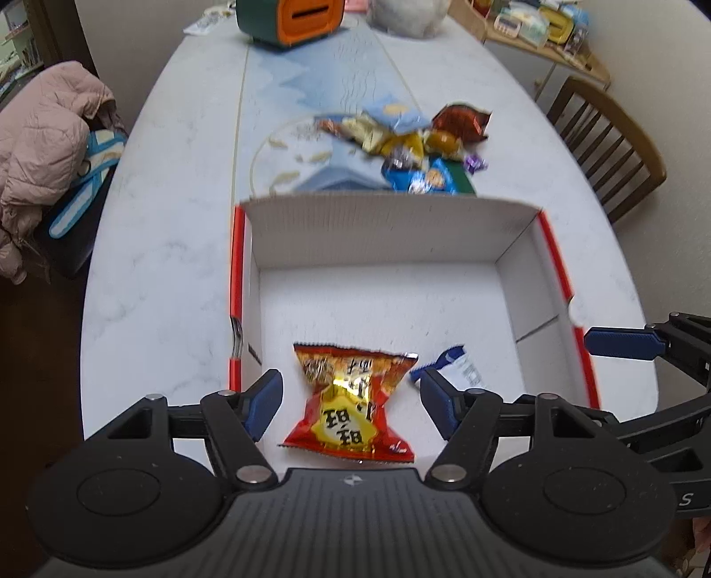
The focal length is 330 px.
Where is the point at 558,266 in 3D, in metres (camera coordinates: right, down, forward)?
(0.188, -0.027, 0.261)

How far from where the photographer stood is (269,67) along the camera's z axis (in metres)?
0.503

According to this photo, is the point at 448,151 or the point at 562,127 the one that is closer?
the point at 448,151

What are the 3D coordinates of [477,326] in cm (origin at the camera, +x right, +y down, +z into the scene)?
(13.5, 3.2, 34.2)

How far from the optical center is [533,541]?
0.037 m

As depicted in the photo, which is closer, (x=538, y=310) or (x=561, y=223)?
(x=538, y=310)

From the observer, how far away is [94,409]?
0.257 metres

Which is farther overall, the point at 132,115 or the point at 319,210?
the point at 132,115

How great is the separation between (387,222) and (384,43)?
591 millimetres

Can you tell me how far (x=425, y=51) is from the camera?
23.55 inches

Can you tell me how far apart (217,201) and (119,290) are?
6.24 inches

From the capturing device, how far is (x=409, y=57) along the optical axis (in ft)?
1.873

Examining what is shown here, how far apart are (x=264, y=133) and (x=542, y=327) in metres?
0.432

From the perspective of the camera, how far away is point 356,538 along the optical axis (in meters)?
0.044

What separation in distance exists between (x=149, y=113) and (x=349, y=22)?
1.801ft

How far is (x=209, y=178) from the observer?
1.258ft

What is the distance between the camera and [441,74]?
1.816 ft

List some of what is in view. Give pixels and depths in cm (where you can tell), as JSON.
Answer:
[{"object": "wooden chair", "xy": [609, 146], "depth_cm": 77.6}, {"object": "red-and-yellow snack bag", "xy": [350, 400], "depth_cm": 23.5}, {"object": "pink jacket", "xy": [41, 146]}, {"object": "orange-and-green tissue holder", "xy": [289, 21], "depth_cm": 46.8}, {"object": "white-and-blue packet", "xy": [461, 367], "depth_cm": 30.7}]
